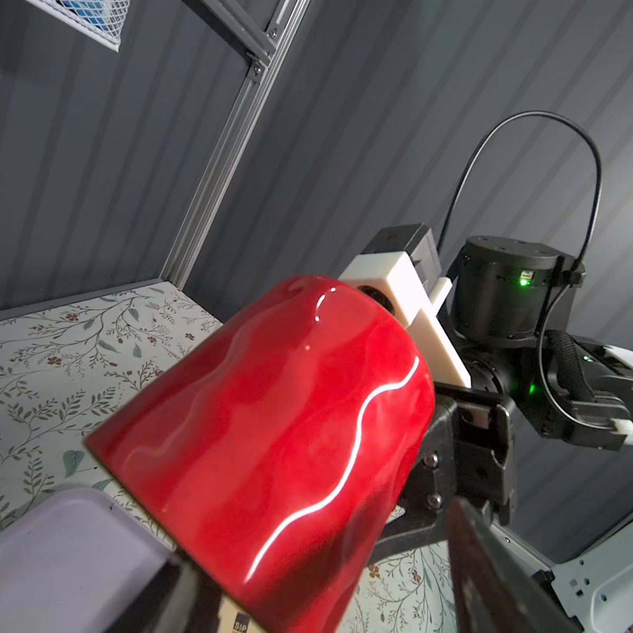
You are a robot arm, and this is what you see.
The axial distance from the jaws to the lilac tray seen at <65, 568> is 12.0 centimetres.
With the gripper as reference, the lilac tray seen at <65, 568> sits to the left.
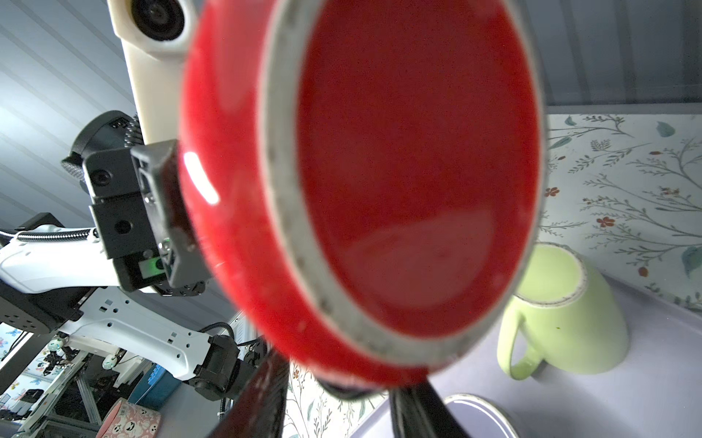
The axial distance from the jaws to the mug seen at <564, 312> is 7.1 centimetres.
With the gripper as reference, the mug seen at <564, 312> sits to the right.
